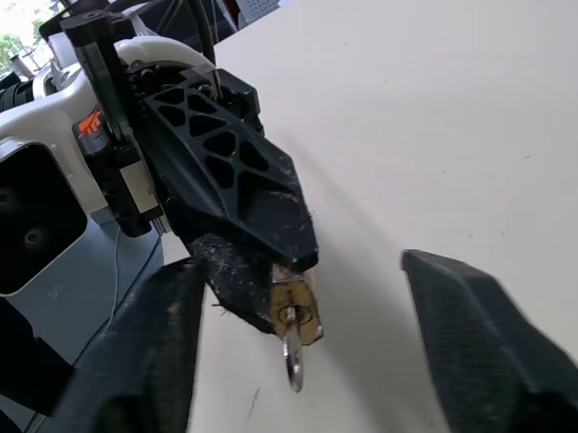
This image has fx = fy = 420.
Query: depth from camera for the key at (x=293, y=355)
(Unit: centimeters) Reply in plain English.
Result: 9.2 cm, roughly.
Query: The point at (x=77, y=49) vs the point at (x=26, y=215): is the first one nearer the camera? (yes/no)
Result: yes
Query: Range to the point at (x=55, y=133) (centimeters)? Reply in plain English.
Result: 14.0 cm, roughly.
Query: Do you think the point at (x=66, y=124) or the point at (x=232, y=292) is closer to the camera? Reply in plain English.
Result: Should be the point at (x=232, y=292).
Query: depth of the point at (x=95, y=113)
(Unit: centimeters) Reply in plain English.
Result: Estimated at 13.6 cm.
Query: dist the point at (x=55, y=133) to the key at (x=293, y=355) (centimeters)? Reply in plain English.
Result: About 11.2 cm, straight-line.
